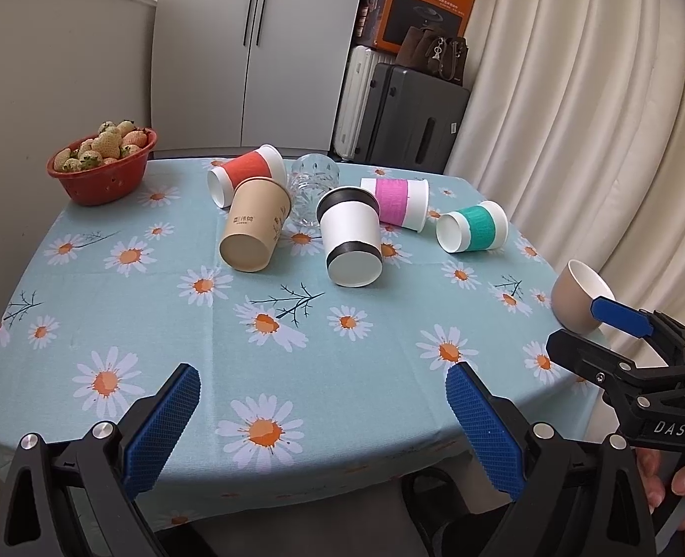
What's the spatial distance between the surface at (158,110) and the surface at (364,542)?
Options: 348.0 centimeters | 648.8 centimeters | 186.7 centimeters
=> 186.7 centimeters
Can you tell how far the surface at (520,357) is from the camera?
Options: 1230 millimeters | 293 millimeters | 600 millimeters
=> 293 millimeters
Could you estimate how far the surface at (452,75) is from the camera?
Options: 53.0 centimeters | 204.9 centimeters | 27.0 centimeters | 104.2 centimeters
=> 104.2 centimeters
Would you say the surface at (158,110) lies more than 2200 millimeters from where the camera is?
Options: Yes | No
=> No
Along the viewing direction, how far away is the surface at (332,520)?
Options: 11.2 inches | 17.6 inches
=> 17.6 inches
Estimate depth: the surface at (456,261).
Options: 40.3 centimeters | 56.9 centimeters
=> 40.3 centimeters
